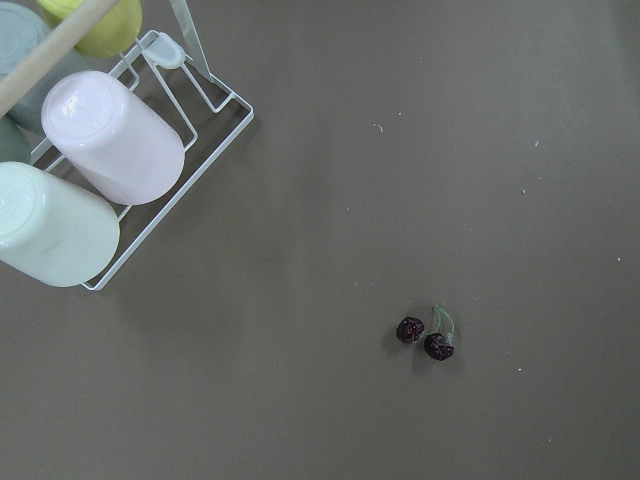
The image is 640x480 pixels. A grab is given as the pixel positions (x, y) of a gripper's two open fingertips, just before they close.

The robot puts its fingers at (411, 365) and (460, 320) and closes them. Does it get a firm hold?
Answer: Yes

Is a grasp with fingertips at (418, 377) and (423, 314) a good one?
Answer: No

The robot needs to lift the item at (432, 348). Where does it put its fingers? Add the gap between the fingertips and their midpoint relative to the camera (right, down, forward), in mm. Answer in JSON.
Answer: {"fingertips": [[433, 370], [441, 321]], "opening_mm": 46, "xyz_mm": [110, 97, 437]}

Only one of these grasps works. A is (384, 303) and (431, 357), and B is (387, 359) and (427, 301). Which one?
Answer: B

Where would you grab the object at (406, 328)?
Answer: [[405, 354], [409, 306]]

